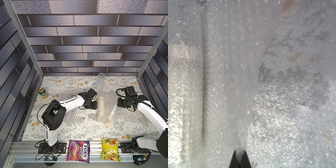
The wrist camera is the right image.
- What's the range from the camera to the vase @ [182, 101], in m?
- 0.177 m.
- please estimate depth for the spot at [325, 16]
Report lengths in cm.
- 20.1 cm.
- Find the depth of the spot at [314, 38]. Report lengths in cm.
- 20.3 cm.
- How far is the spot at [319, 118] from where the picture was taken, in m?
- 0.200 m.
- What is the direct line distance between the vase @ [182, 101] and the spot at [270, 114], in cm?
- 15.1 cm.
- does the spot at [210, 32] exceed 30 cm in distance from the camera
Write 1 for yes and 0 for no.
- 0
